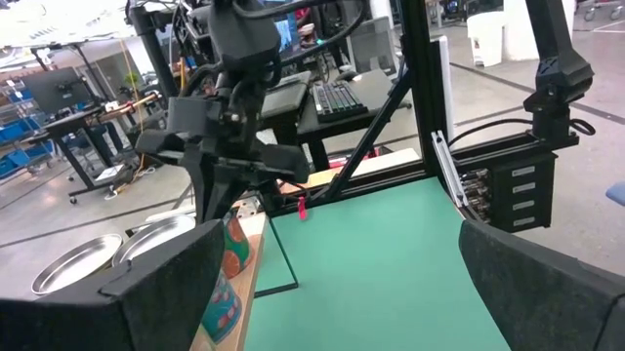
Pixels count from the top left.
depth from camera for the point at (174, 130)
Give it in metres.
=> 0.292m
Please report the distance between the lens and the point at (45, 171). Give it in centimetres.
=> 492.9cm
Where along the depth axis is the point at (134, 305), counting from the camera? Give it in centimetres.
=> 6.2cm
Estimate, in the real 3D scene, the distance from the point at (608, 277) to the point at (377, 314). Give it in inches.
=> 15.1in
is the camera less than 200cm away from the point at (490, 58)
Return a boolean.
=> False
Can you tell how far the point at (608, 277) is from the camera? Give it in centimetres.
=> 6.6cm
